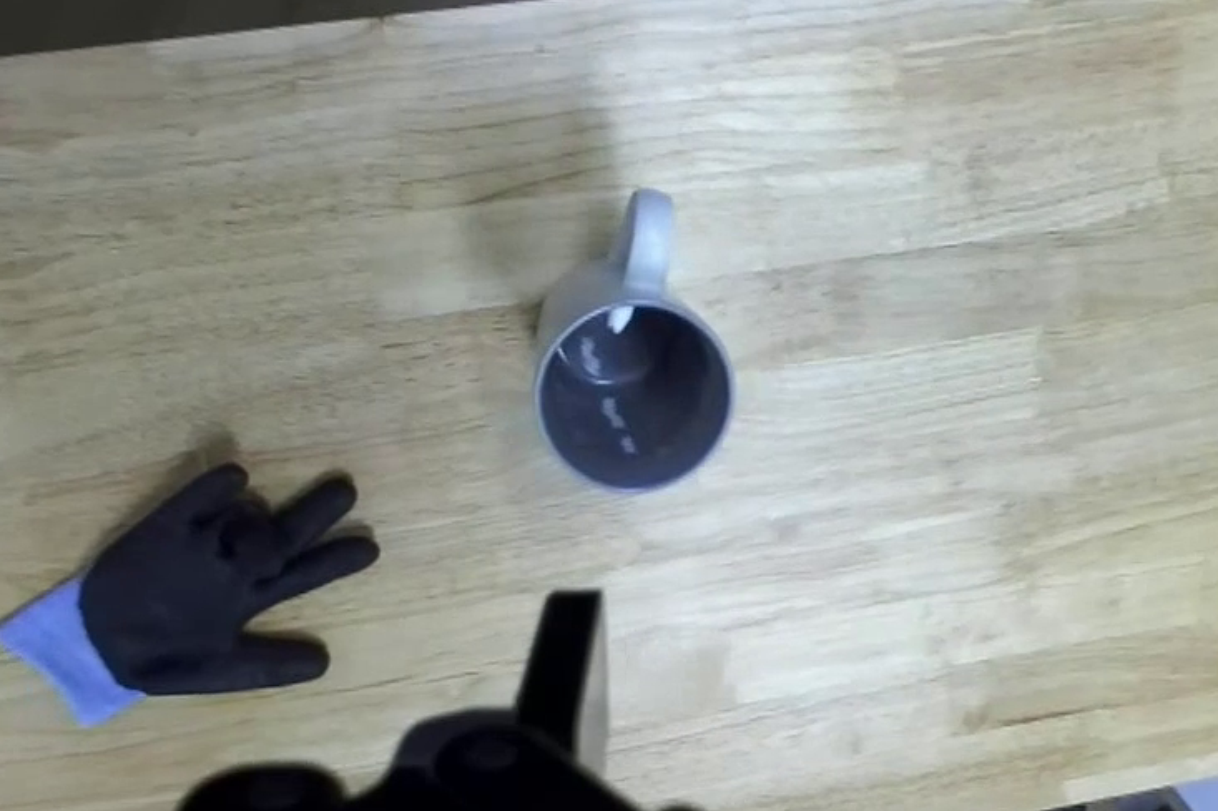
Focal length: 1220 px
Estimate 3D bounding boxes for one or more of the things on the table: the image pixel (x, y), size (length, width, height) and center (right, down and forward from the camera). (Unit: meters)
white mug: [633, 391]; [0.114, 0.087, 0.122]; [0.000, -0.033, 0.563] m

